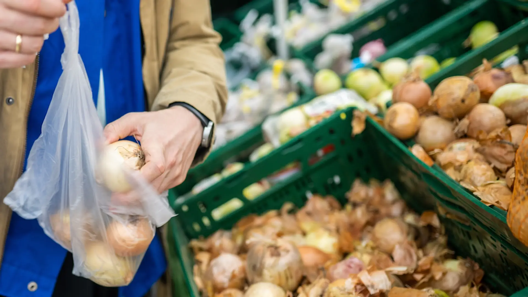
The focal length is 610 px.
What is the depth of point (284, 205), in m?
1.208
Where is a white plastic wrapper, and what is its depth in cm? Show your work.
Location: (310, 115)
Edge pixels: (264, 133), (360, 96)
Size in pixels = √((360 - 264)² + (133 - 96)²) = 103 px
True size ≈ 22.7 cm
Depth = focal length × true size / size in pixels = 610 × 22.7 / 103 = 134.4 cm
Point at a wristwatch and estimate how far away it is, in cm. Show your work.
Location: (204, 123)
Edge pixels: (184, 102), (211, 141)
Size in pixels = √((211 - 184)² + (141 - 102)²) = 47 px
True size ≈ 7.2 cm
Depth = focal length × true size / size in pixels = 610 × 7.2 / 47 = 93.4 cm
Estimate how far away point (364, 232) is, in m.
1.106
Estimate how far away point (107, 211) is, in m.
0.814
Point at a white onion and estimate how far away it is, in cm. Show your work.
Location: (118, 164)
Edge pixels: (106, 186), (132, 141)
Size in pixels = √((132 - 106)² + (186 - 141)²) = 52 px
True size ≈ 6.8 cm
Depth = focal length × true size / size in pixels = 610 × 6.8 / 52 = 79.8 cm
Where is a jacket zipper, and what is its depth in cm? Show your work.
Location: (29, 109)
Edge pixels: (20, 174), (39, 52)
Size in pixels = √((39 - 20)² + (174 - 52)²) = 123 px
True size ≈ 16.7 cm
Depth = focal length × true size / size in pixels = 610 × 16.7 / 123 = 82.8 cm
